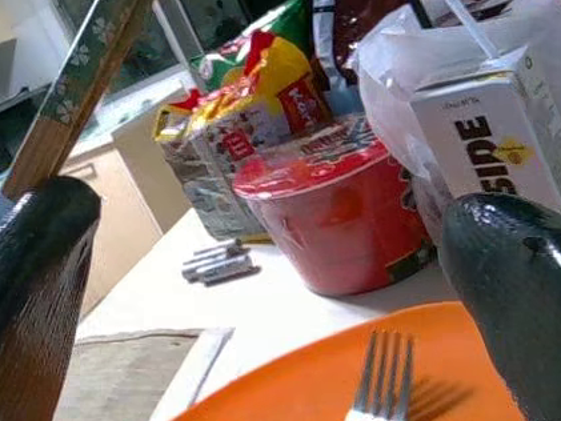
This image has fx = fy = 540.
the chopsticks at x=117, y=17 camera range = 97 mm
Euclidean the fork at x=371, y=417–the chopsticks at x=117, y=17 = 185 mm
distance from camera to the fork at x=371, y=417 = 222 mm
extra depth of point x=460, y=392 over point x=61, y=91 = 118 mm
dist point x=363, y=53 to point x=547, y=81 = 78 mm
